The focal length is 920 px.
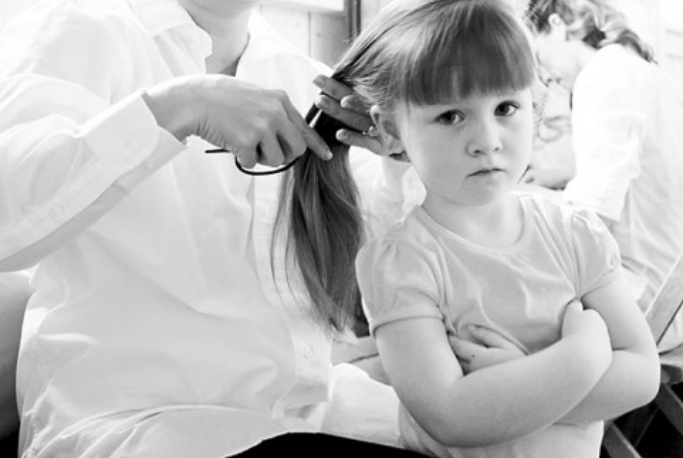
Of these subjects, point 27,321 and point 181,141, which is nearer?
point 181,141

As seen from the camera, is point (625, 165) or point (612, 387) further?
point (625, 165)

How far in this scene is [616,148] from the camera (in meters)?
2.17

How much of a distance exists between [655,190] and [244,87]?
5.57ft

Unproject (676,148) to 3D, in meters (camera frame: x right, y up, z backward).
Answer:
(0.87, 0.21, -2.32)

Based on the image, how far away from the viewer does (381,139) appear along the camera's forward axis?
0.97 meters

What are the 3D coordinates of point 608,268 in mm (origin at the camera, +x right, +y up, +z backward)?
(292, -44, -988)

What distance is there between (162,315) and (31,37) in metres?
0.32

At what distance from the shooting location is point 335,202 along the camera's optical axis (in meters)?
1.03

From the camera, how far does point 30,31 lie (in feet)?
3.28

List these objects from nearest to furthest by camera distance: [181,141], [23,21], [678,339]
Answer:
[181,141], [23,21], [678,339]

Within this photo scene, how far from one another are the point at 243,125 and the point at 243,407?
12.9 inches

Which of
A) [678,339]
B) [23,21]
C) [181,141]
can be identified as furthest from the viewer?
[678,339]

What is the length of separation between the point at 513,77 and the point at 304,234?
0.29m

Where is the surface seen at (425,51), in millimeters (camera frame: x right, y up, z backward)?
(83, 175, -898)

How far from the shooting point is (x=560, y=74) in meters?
2.40

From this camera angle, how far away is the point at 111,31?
1023mm

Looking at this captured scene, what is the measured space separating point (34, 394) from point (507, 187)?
0.54 meters

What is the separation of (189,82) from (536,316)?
1.35ft

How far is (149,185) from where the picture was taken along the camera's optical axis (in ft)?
3.26

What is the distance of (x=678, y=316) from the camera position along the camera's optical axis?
2014 mm

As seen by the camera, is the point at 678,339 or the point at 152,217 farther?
the point at 678,339

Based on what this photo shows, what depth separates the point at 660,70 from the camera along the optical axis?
233 cm
